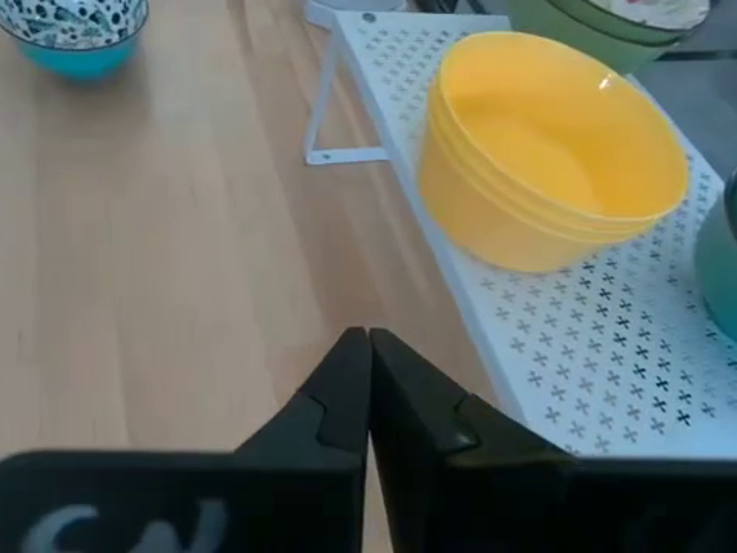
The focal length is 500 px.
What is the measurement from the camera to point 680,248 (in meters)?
0.317

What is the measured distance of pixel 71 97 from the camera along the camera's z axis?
436 mm

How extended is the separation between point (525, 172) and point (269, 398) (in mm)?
212

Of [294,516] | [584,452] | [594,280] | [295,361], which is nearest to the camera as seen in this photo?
[294,516]

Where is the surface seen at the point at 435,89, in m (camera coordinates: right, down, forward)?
(0.029, -0.082, 0.223)

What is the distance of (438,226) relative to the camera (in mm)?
260

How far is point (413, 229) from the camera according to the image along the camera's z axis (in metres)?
0.458

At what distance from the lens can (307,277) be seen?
1.301ft

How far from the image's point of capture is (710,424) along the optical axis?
236 millimetres

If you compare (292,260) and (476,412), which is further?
(292,260)

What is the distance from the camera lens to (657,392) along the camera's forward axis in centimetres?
23.9

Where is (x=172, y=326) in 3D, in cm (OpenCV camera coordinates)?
(-14.0, 3.6, 34.1)

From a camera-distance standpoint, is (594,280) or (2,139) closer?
(594,280)

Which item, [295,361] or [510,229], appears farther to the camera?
[295,361]

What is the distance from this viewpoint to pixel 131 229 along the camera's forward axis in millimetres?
376

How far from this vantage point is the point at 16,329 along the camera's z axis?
30.8cm

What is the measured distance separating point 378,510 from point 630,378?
165 mm

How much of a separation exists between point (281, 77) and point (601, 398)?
44.7cm

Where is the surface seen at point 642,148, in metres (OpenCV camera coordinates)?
(0.134, -0.063, 0.259)

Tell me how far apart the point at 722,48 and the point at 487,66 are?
352.5cm

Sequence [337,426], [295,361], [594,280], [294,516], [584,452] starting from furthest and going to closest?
[295,361] > [594,280] > [584,452] > [337,426] > [294,516]

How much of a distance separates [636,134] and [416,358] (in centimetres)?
23.1

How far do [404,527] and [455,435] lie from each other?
0.083 ft
